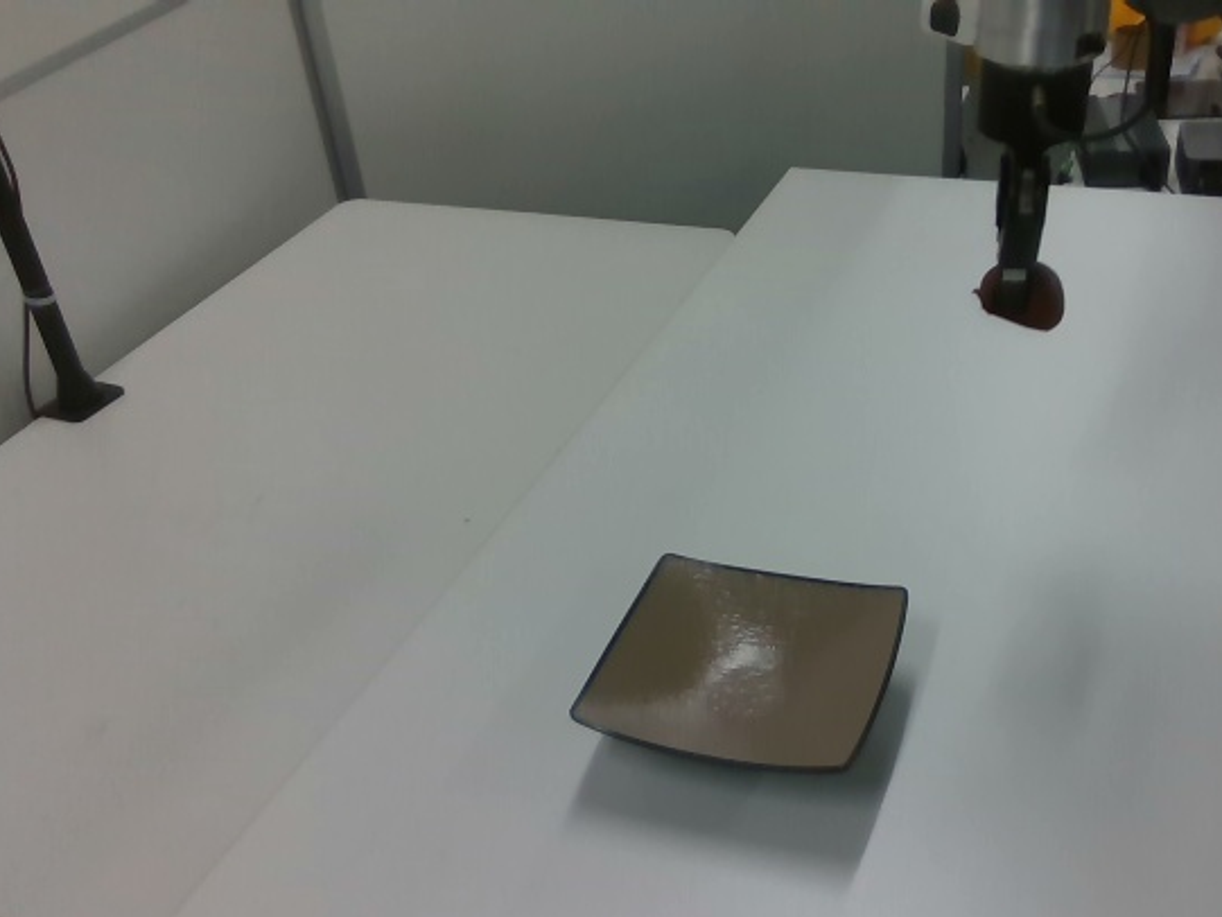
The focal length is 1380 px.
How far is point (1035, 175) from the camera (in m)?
0.944
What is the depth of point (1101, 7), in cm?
88.9
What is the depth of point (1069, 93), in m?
0.919
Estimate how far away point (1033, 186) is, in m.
0.948
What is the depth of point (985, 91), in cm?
93.9
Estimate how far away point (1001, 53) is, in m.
0.906
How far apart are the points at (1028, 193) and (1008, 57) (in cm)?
9.1
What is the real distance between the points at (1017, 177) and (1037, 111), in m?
0.046
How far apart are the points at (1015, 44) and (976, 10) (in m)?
0.045
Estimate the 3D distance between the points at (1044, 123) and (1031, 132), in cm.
1.0
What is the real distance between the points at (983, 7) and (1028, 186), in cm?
12.1
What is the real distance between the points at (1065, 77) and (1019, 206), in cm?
8.9
